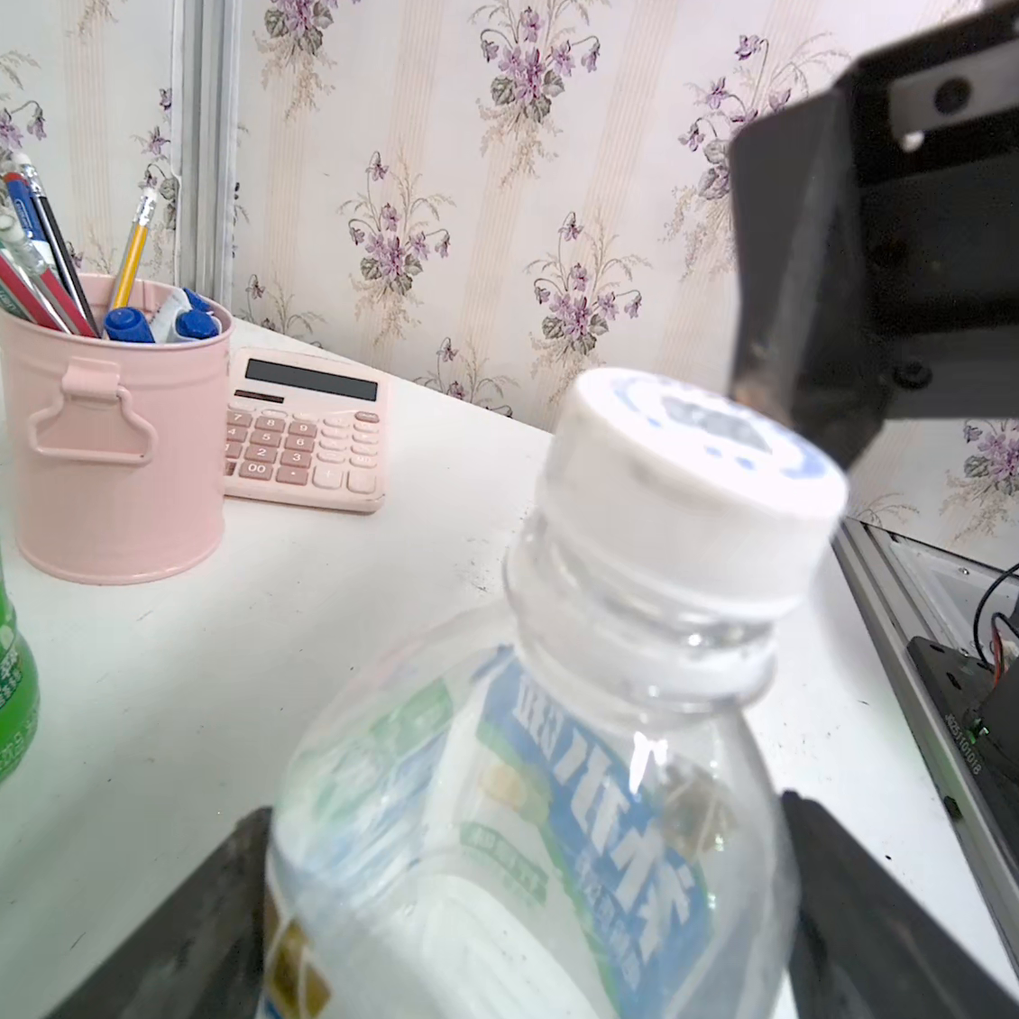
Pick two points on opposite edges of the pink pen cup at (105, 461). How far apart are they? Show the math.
True size ≈ 11.2 cm
Edges: (103, 584), (108, 340)
Size in the image = √((108 - 103)² + (584 - 340)²) = 244 px
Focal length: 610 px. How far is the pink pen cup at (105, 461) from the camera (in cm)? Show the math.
Depth = focal length · true size / size in the image = 610 · 11.2 / 244 = 28.0 cm
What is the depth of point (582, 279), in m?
0.64
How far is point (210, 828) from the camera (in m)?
0.21
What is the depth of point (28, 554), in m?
0.29
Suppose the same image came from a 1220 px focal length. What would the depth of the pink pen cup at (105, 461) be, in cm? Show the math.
Depth = focal length · true size / size in the image = 1220 · 11.2 / 244 = 56.0 cm
